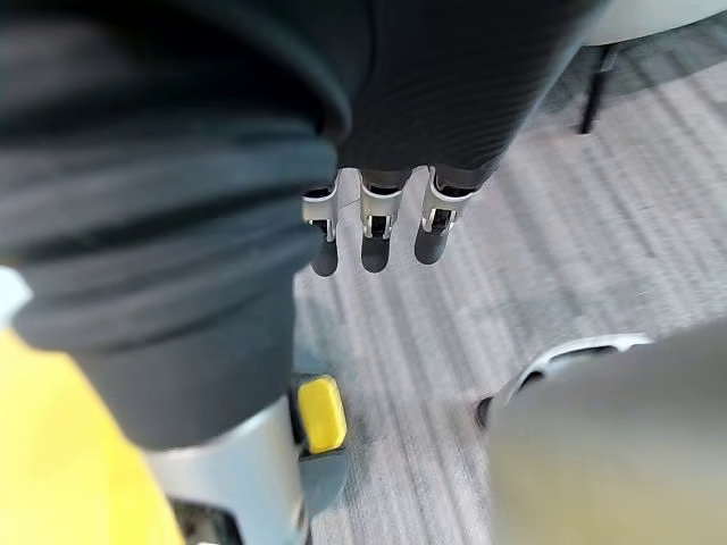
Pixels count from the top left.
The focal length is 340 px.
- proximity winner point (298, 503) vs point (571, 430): point (298, 503)
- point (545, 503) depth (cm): 13.5
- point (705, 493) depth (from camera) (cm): 12.6
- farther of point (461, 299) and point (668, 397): point (461, 299)
